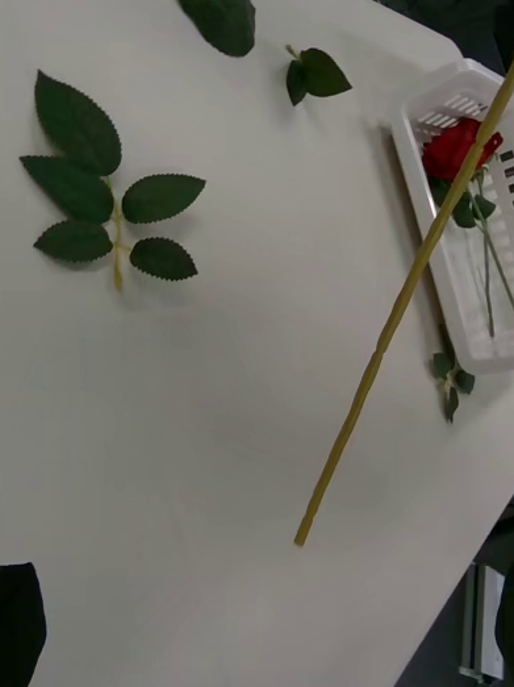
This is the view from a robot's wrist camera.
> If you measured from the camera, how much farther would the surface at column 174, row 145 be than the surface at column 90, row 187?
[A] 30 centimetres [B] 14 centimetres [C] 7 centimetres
C
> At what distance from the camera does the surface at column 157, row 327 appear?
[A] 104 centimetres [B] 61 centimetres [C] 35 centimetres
C
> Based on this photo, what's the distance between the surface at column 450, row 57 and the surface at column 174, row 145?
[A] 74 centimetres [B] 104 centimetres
A
